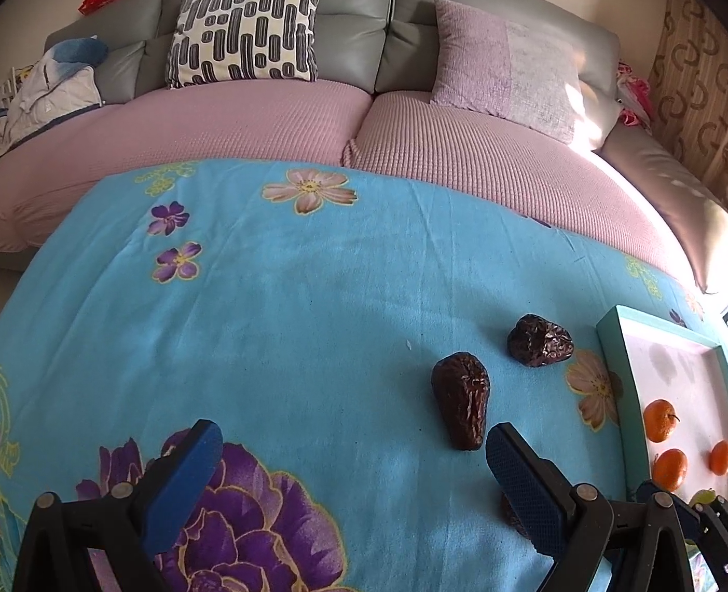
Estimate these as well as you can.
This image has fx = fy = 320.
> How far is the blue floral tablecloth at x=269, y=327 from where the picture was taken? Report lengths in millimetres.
192 mm
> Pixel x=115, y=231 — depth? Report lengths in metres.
0.23 m
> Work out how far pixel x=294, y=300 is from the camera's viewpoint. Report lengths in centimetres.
21 cm
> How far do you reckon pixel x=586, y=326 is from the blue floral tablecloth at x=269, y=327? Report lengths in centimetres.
26 cm
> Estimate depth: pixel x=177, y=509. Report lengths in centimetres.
6 cm
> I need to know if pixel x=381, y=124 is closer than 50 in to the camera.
yes
